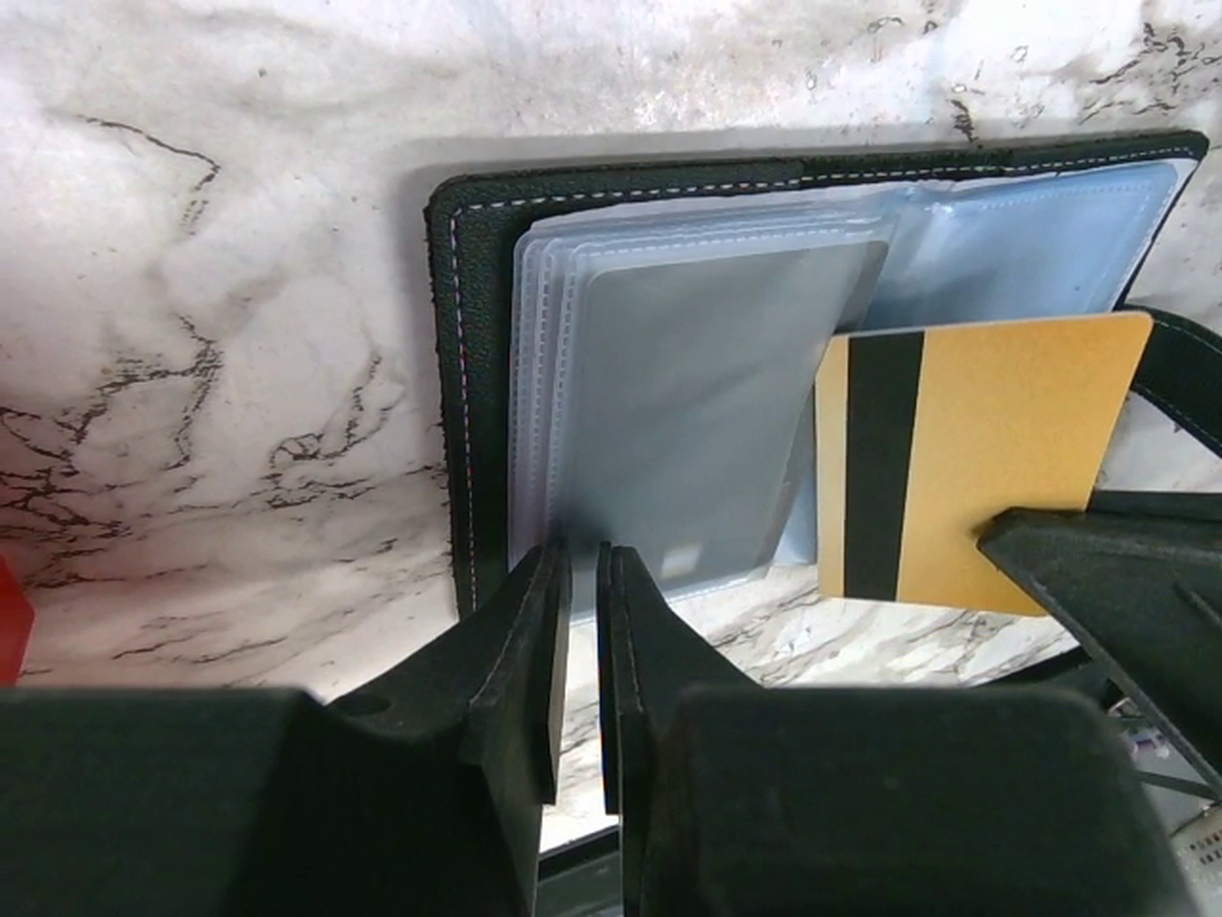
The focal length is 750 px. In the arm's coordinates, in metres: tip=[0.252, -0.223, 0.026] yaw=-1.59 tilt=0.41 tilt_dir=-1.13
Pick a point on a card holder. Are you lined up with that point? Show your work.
Card holder: at (478, 214)
Going straight down, the gripper lands at: (580, 556)
Offset right in the picture ≈ -0.012 m
Offset up in the picture ≈ 0.071 m
Picture right, in the arm's axes = (cos(yaw), sin(yaw)) = (cos(-1.59), sin(-1.59)) = (-0.019, -1.000)
Picture up, in the arm's axes = (-sin(yaw), cos(yaw)) = (1.000, -0.019)
Move = offset right × picture right + offset up × picture up = -0.012 × (-0.019, -1.000) + 0.071 × (1.000, -0.019) = (0.071, 0.011) m
New position = tip + move = (0.252, -0.223) + (0.071, 0.011) = (0.323, -0.212) m
Length of the move = √(0.071² + 0.011²) = 0.072 m
Lined up (within 0.02 m)? 0.072 ≥ 0.02, so no
